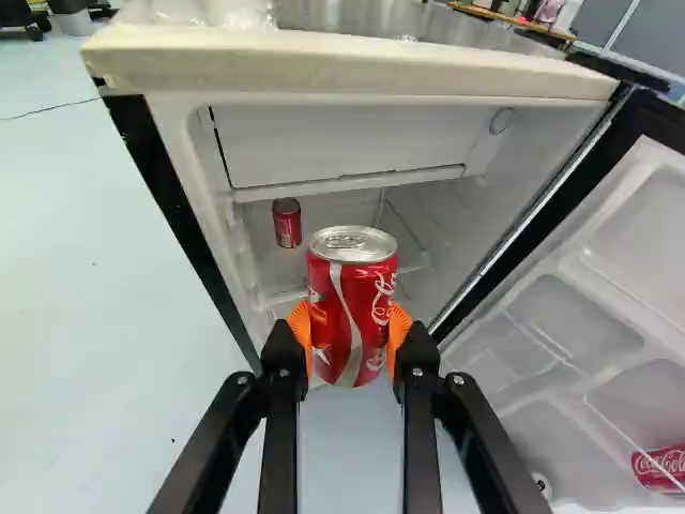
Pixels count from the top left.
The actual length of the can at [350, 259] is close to 11.3 cm.
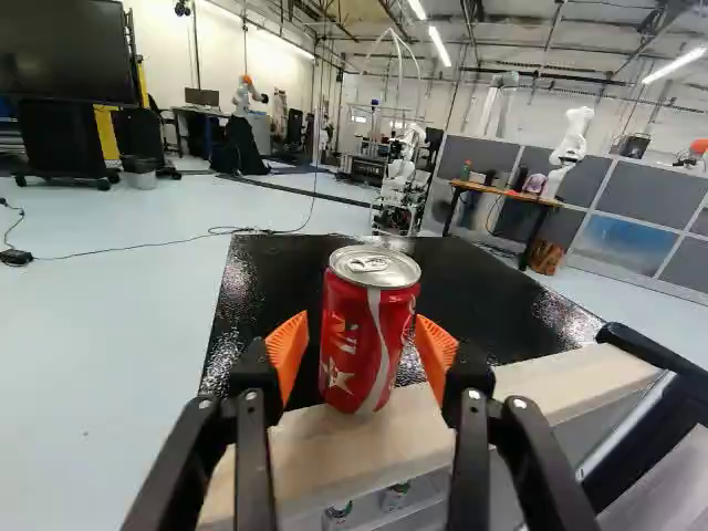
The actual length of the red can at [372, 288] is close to 10.8 cm.
